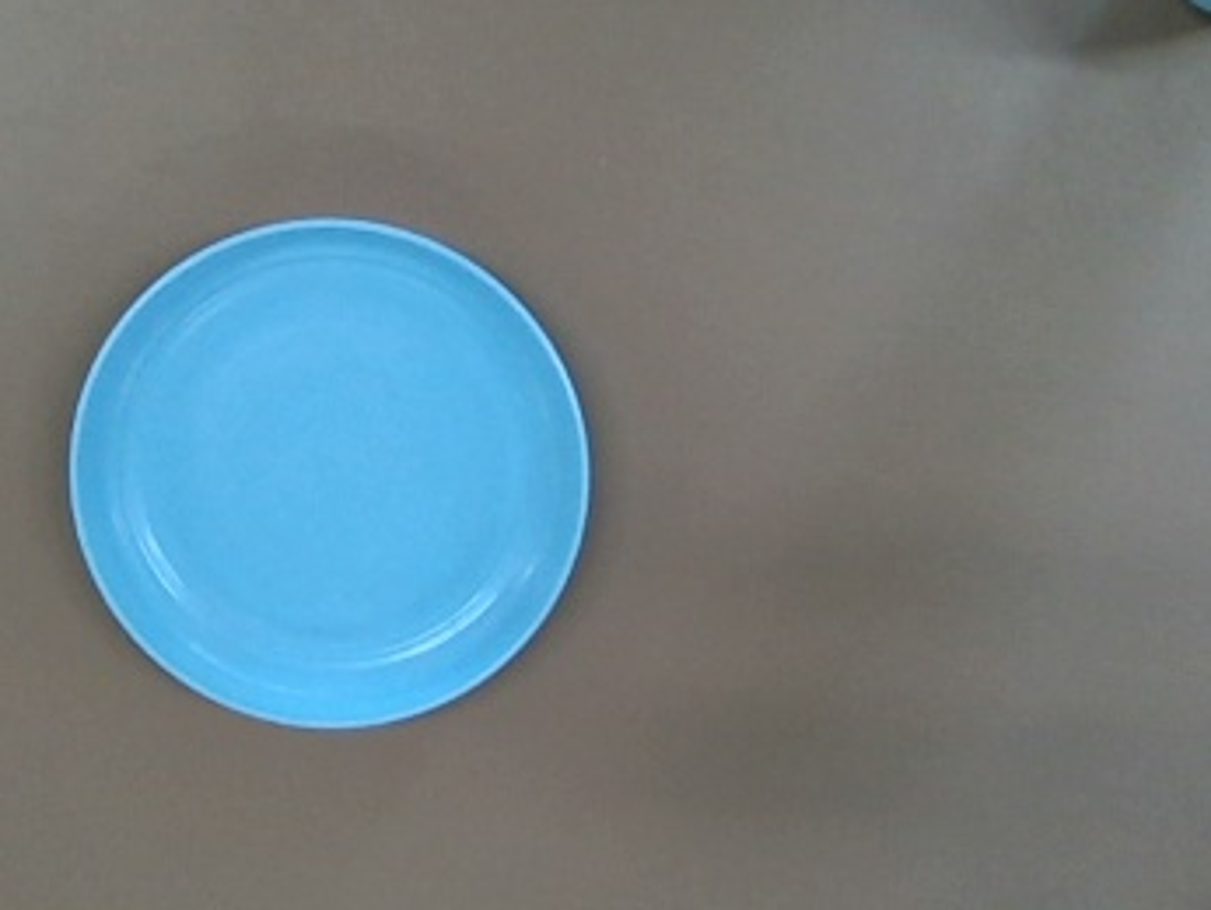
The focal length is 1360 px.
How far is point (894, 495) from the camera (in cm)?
54.1
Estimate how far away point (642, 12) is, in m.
0.508
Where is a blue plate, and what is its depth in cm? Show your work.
Pixel: (330, 463)
Endpoints: (71, 474), (586, 474)
Size in pixels = 586 − 71 = 515 px
Real size ≈ 20.1 cm
Distance from the camera = focal length × real size ÷ size in pixels = 1360 × 20.1 ÷ 515 = 53.1 cm
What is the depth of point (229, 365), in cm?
53.0
